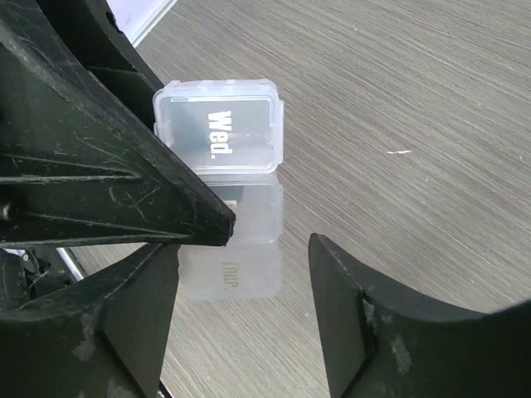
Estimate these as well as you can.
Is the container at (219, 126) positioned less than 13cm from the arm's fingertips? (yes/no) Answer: yes
